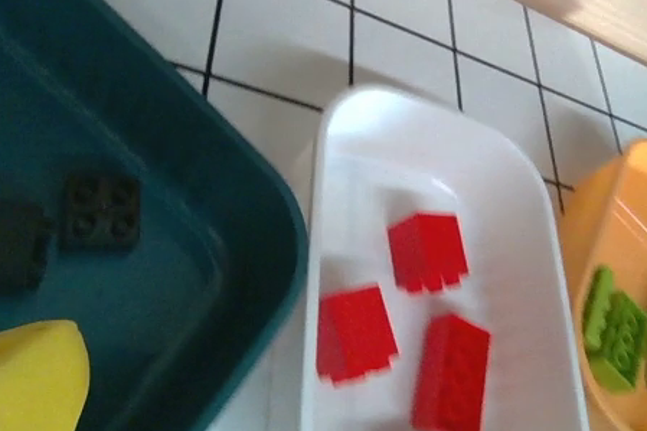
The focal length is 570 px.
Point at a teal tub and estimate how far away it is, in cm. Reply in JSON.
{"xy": [30, 87], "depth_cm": 28.1}
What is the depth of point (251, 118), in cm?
34.6
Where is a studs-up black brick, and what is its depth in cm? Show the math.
Position in the image: (101, 218)
Opposite edges: (99, 173), (99, 250)
Size in the image = 250 - 173 = 77 px
Physical size: about 3.5 cm
Distance from the camera = focal length * physical size / size in the image = 570 * 3.5 / 77 = 25.9 cm
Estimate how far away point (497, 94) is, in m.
0.484
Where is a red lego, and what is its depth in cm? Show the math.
Position in the image: (456, 346)
Opposite edges: (418, 373), (484, 382)
Size in the image = sqrt((484 - 418)^2 + (382 - 373)^2) = 67 px
Physical size: about 3.7 cm
Distance from the camera = focal length * physical size / size in the image = 570 * 3.7 / 67 = 31.5 cm
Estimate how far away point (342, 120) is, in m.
0.317
